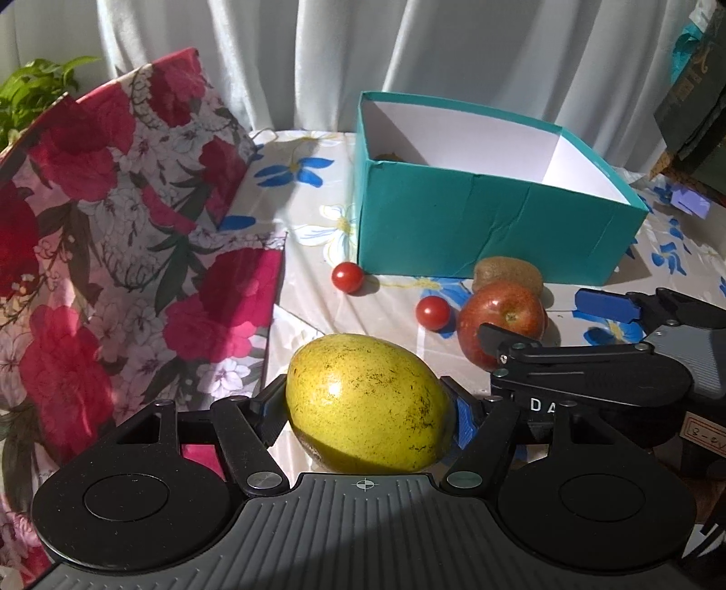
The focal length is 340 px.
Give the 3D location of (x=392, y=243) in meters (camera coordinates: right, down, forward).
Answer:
(0.024, -0.046, 0.273)

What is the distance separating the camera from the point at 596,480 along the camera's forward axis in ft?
0.17

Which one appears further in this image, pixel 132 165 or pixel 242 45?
pixel 242 45

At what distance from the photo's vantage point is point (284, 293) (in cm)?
28.0

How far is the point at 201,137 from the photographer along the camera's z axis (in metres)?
0.32

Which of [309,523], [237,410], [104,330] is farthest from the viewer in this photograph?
[104,330]

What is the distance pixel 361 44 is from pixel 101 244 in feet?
1.41

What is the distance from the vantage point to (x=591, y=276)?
0.31 m

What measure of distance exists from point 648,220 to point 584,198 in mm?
413

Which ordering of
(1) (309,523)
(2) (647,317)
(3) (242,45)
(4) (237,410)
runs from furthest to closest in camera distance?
(3) (242,45) > (2) (647,317) > (4) (237,410) > (1) (309,523)

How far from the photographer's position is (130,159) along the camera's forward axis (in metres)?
0.23

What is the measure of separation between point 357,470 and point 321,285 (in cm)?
20.3

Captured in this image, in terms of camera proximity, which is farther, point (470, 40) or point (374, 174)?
point (470, 40)

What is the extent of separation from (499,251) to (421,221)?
0.08m

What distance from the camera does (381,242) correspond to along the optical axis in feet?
0.89

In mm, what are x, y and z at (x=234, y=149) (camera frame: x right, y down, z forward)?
(-162, -189, 377)

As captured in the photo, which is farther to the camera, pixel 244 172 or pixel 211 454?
pixel 244 172

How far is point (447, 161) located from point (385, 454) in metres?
0.42

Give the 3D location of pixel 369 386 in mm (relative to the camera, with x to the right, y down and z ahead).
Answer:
(2, 27, 102)

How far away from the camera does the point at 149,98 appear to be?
0.802 feet

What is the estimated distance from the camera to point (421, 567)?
0.04m

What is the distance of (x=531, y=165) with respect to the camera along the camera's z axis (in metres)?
0.42

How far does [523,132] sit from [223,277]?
0.41 m
